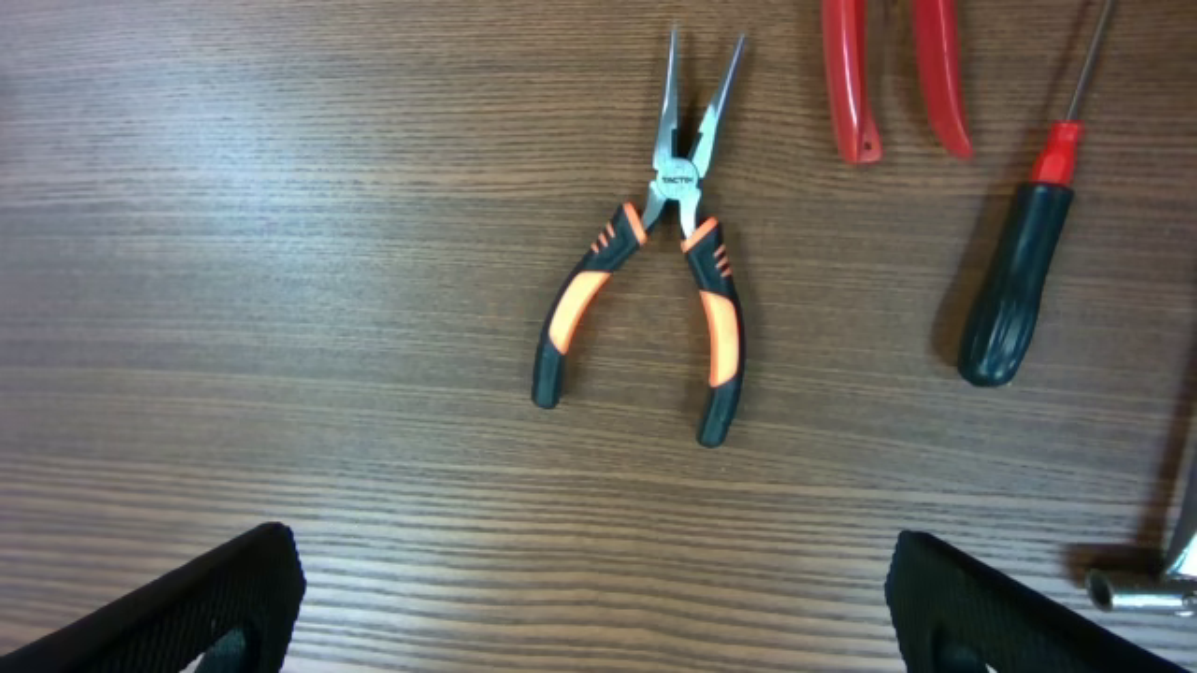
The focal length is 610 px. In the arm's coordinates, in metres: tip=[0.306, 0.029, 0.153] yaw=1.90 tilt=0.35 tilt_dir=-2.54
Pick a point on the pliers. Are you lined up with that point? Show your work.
Pliers: at (676, 186)
Going straight down, the gripper lands at: (633, 379)
Offset right in the picture ≈ 0.016 m
Offset up in the picture ≈ 0.079 m
Picture right, in the arm's axes = (cos(yaw), sin(yaw)) = (cos(1.90), sin(1.90)) = (-0.323, 0.946)
Picture up, in the arm's axes = (-sin(yaw), cos(yaw)) = (-0.946, -0.323)
Move = offset right × picture right + offset up × picture up = 0.016 × (-0.323, 0.946) + 0.079 × (-0.946, -0.323) = (-0.080, -0.010) m
New position = tip + move = (0.306, 0.029) + (-0.080, -0.010) = (0.226, 0.019) m
Length of the move = √((-0.080)² + (-0.010)²) = 0.081 m
Lined up (within 0.02 m)? 0.081 ≥ 0.02, so no
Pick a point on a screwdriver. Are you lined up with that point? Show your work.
Screwdriver: at (999, 328)
Going straight down, the gripper lands at: (633, 379)
Offset right in the picture ≈ 0.134 m
Offset up in the picture ≈ 0.026 m
Picture right, in the arm's axes = (cos(yaw), sin(yaw)) = (cos(1.90), sin(1.90)) = (-0.323, 0.946)
Picture up, in the arm's axes = (-sin(yaw), cos(yaw)) = (-0.946, -0.323)
Move = offset right × picture right + offset up × picture up = 0.134 × (-0.323, 0.946) + 0.026 × (-0.946, -0.323) = (-0.068, 0.118) m
New position = tip + move = (0.306, 0.029) + (-0.068, 0.118) = (0.238, 0.147) m
Length of the move = √((-0.068)² + 0.118²) = 0.136 m
Lined up (within 0.02 m)? 0.136 ≥ 0.02, so no
